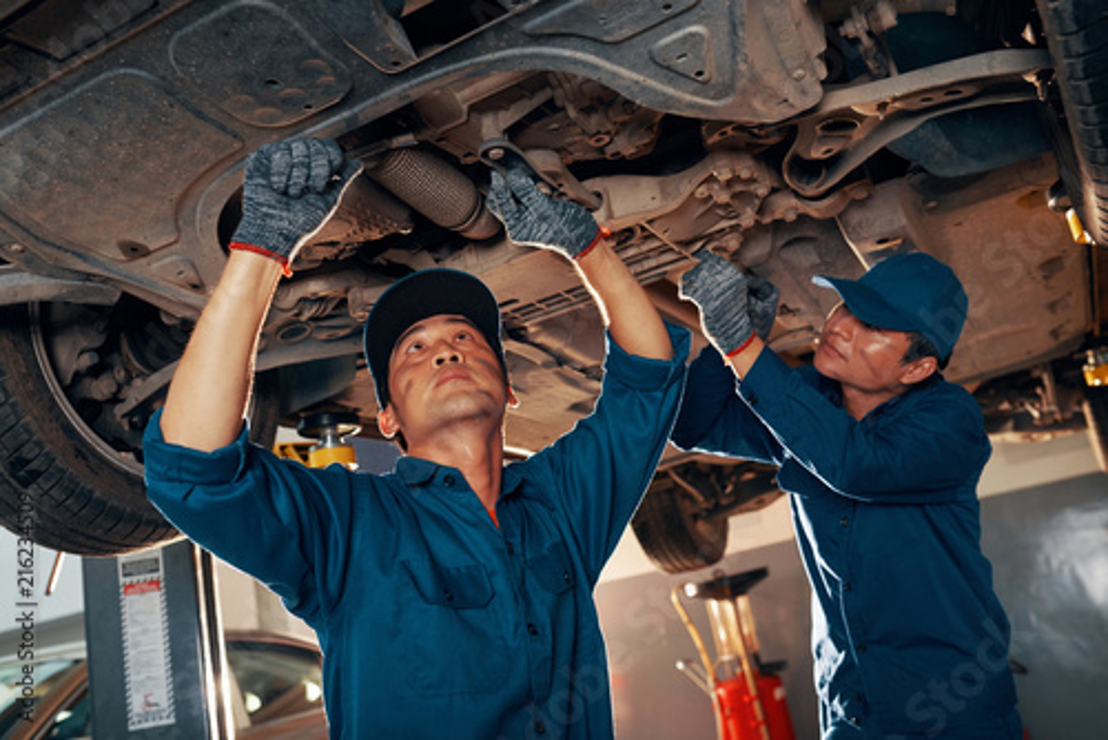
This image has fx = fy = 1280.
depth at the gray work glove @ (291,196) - 142 cm
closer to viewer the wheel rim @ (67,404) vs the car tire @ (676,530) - The wheel rim
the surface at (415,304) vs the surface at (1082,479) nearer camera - The surface at (415,304)
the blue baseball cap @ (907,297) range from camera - 176 cm
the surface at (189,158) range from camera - 166 cm
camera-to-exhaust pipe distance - 183 cm
